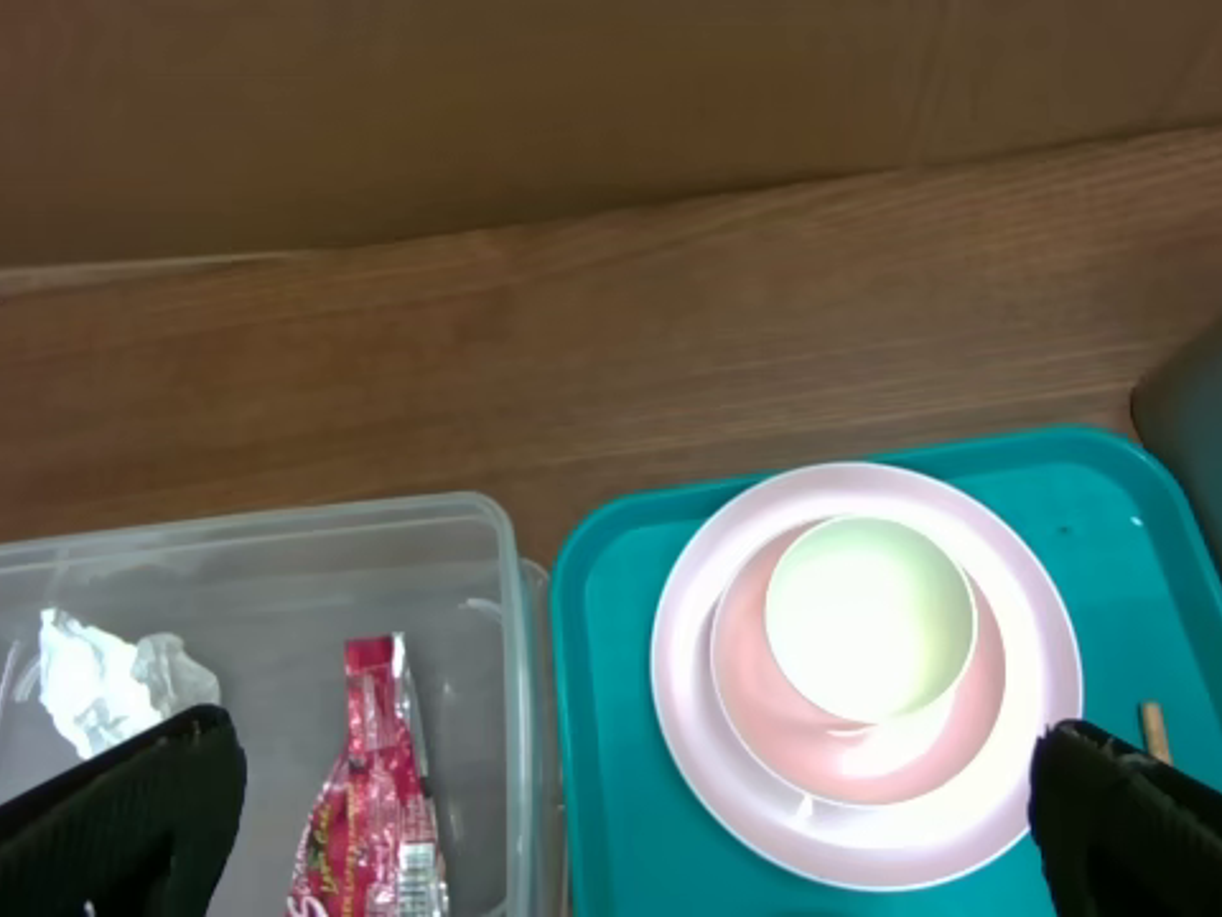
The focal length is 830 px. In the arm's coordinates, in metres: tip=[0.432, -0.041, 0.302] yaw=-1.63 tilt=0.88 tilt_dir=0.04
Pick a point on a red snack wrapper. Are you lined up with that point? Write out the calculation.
Red snack wrapper: at (370, 867)
Where the gripper would land, going straight down: (712, 807)
Error right in the image ≈ -0.149 m
Error up in the image ≈ -0.026 m
Image right, in the arm's axes = (cos(yaw), sin(yaw)) = (cos(-1.63), sin(-1.63)) = (-0.059, -0.998)
Image up, in the arm's axes = (-sin(yaw), cos(yaw)) = (0.998, -0.059)
Move = error right × image right + error up × image up = -0.149 × (-0.059, -0.998) + (-0.026) × (0.998, -0.059) = (-0.017, 0.150) m
Target = tip + move = (0.432, -0.041) + (-0.017, 0.150) = (0.415, 0.109) m
Length of the move = √((-0.017)² + 0.150²) = 0.151 m
Lined up (within 0.02 m)? 0.151 ≥ 0.02, so no
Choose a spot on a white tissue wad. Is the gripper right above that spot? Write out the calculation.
White tissue wad: at (115, 686)
Where the gripper would land, going straight down: (712, 807)
Error right in the image ≈ -0.259 m
Error up in the image ≈ 0.046 m
Image right, in the arm's axes = (cos(yaw), sin(yaw)) = (cos(-1.63), sin(-1.63)) = (-0.059, -0.998)
Image up, in the arm's axes = (-sin(yaw), cos(yaw)) = (0.998, -0.059)
Move = error right × image right + error up × image up = -0.259 × (-0.059, -0.998) + 0.046 × (0.998, -0.059) = (0.061, 0.256) m
Target = tip + move = (0.432, -0.041) + (0.061, 0.256) = (0.493, 0.215) m
Length of the move = √(0.061² + 0.256²) = 0.263 m
Lined up (within 0.02 m)? 0.263 ≥ 0.02, so no
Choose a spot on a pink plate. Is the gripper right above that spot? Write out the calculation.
Pink plate: at (874, 849)
Where the gripper would land, going straight down: (712, 807)
Error right in the image ≈ 0.067 m
Error up in the image ≈ -0.016 m
Image right, in the arm's axes = (cos(yaw), sin(yaw)) = (cos(-1.63), sin(-1.63)) = (-0.059, -0.998)
Image up, in the arm's axes = (-sin(yaw), cos(yaw)) = (0.998, -0.059)
Move = error right × image right + error up × image up = 0.067 × (-0.059, -0.998) + (-0.016) × (0.998, -0.059) = (-0.020, -0.066) m
Target = tip + move = (0.432, -0.041) + (-0.020, -0.066) = (0.412, -0.107) m
Length of the move = √((-0.020)² + (-0.066)²) = 0.069 m
Lined up (within 0.02 m)? 0.069 ≥ 0.02, so no
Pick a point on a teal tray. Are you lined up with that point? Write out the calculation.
Teal tray: at (1078, 487)
Where the gripper would land, going straight down: (712, 807)
Error right in the image ≈ 0.182 m
Error up in the image ≈ 0.145 m
Image right, in the arm's axes = (cos(yaw), sin(yaw)) = (cos(-1.63), sin(-1.63)) = (-0.059, -0.998)
Image up, in the arm's axes = (-sin(yaw), cos(yaw)) = (0.998, -0.059)
Move = error right × image right + error up × image up = 0.182 × (-0.059, -0.998) + 0.145 × (0.998, -0.059) = (0.134, -0.190) m
Target = tip + move = (0.432, -0.041) + (0.134, -0.190) = (0.566, -0.231) m
Length of the move = √(0.134² + (-0.190)²) = 0.232 m
Lined up (within 0.02 m)? 0.232 ≥ 0.02, so no
